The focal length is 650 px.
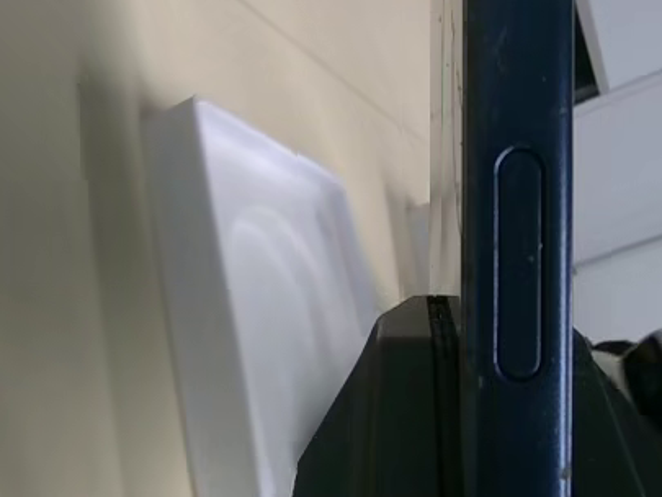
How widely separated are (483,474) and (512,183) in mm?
27

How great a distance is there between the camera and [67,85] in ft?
0.673

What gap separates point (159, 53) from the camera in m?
0.254

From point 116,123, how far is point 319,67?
21.2 cm

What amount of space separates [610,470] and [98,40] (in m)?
0.216

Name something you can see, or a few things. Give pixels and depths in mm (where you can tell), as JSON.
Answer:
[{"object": "white insert", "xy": [262, 357]}, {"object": "phone", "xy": [520, 242], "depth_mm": 58}]

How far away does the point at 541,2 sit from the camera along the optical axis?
0.060 m

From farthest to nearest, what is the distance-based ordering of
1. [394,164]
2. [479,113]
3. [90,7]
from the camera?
[394,164] > [90,7] > [479,113]

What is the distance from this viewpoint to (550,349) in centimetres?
5.7

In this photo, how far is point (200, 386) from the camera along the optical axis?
20.0 centimetres

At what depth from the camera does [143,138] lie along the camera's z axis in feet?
0.740

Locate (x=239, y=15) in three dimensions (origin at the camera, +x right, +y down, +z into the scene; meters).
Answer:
(-0.045, -0.117, 0.332)

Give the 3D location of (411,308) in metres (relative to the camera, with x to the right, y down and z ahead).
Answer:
(0.011, 0.008, 0.086)

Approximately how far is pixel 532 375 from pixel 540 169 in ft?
0.063

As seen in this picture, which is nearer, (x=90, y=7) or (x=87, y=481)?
(x=87, y=481)

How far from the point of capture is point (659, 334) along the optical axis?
188 mm

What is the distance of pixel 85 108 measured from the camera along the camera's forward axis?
208 millimetres

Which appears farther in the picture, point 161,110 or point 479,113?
point 161,110
